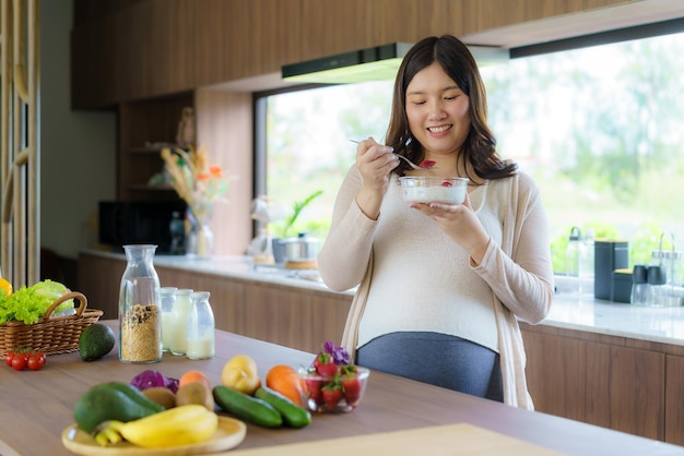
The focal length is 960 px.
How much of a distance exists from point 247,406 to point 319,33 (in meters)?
2.98

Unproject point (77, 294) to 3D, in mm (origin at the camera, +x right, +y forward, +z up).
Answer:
(-641, 2334, -160)

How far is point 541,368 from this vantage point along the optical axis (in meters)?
3.00

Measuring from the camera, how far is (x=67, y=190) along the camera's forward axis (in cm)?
682

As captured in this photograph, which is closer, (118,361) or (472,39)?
(118,361)

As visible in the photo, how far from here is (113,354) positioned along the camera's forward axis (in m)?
2.31

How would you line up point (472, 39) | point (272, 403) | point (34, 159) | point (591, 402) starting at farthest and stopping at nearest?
point (34, 159) > point (472, 39) > point (591, 402) > point (272, 403)

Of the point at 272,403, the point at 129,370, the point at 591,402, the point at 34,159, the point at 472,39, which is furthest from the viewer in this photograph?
the point at 34,159

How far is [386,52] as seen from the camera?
3.69 m

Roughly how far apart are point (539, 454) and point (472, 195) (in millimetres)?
866

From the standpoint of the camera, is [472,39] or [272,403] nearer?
[272,403]

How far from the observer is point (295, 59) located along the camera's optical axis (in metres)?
4.51

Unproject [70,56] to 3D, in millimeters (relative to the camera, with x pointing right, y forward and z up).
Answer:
(-1932, 6863, 1225)

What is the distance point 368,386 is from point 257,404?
14.5 inches

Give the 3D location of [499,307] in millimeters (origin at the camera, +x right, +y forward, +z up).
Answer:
(341, 2084, -171)

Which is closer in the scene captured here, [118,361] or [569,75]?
[118,361]

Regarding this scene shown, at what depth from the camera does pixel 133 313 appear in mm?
2133

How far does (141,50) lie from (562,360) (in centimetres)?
386

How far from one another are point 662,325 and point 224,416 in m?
1.63

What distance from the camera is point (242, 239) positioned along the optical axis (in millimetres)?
5660

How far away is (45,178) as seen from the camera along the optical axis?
674 centimetres

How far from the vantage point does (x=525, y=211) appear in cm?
213

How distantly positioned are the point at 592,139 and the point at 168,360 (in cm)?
218
